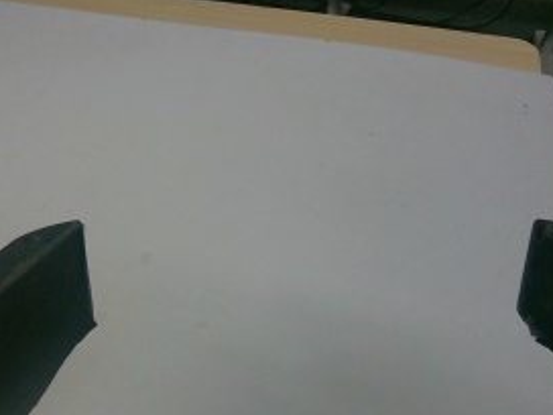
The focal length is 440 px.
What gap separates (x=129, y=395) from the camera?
211mm

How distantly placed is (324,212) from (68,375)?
17.1 centimetres

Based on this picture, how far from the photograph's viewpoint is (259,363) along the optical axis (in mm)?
220

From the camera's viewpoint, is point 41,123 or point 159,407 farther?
point 41,123

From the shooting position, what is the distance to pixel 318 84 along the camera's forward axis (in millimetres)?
378

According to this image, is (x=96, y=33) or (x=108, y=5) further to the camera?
(x=108, y=5)

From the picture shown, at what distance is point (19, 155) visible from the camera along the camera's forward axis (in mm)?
331

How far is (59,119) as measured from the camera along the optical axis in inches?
14.20

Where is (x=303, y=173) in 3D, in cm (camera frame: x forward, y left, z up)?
(30.7, -1.9, 2.3)

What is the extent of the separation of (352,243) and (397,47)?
10.73 inches

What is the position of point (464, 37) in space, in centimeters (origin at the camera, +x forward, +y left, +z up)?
(46.1, -19.4, 17.6)

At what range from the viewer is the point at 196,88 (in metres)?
0.381

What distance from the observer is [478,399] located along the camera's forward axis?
0.677ft

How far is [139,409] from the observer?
0.677ft

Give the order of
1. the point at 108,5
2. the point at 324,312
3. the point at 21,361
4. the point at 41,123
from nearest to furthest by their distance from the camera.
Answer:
the point at 21,361 < the point at 324,312 < the point at 41,123 < the point at 108,5

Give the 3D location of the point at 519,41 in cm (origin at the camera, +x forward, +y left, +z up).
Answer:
(45.3, -24.6, 16.8)

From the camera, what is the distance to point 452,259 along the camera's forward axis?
0.847ft

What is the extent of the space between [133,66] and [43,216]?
0.614ft

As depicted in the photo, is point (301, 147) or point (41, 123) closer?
point (301, 147)

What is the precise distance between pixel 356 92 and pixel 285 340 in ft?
0.734

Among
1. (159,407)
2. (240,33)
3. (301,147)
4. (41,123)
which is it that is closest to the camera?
(159,407)

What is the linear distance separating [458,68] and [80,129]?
323 mm

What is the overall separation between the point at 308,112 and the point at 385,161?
77mm
